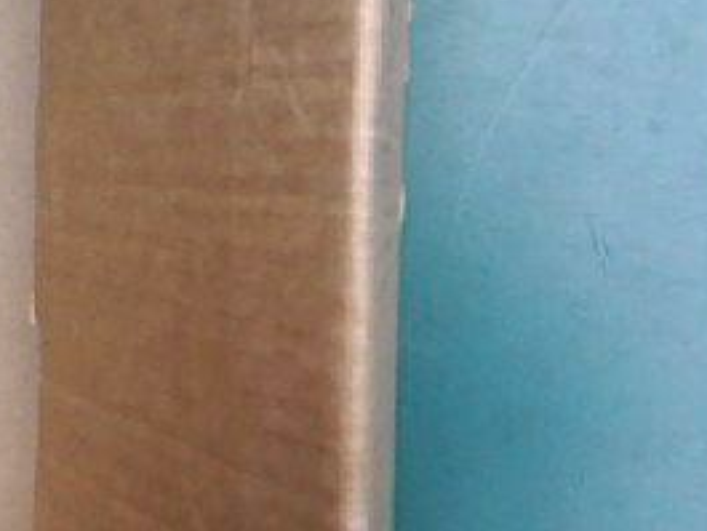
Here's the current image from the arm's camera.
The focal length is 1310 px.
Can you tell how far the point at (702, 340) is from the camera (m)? approx. 0.246 m
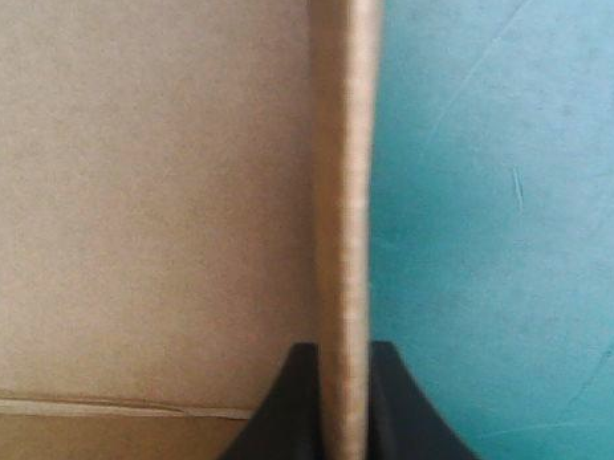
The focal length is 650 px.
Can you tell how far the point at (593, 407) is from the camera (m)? approx. 0.185 m
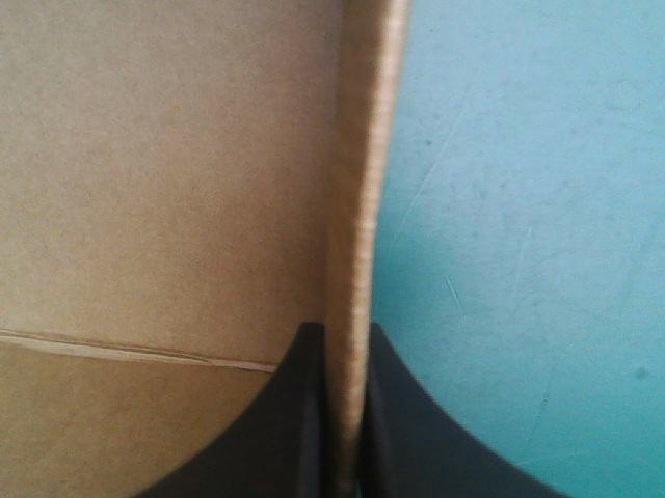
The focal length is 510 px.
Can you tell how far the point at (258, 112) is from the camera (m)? approx. 0.174 m
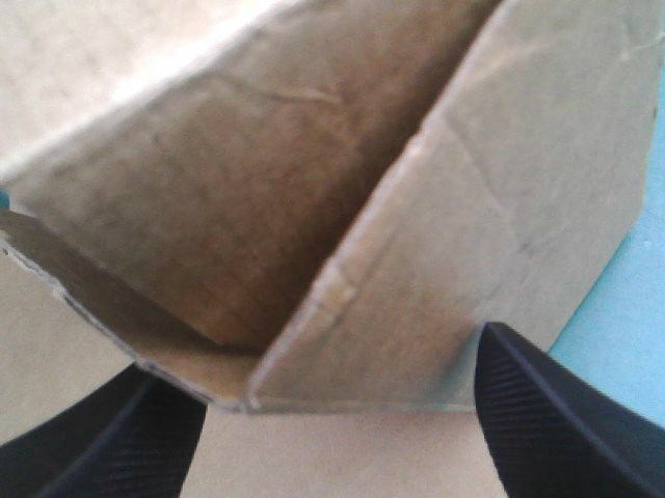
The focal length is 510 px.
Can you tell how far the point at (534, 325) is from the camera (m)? approx. 0.168 m
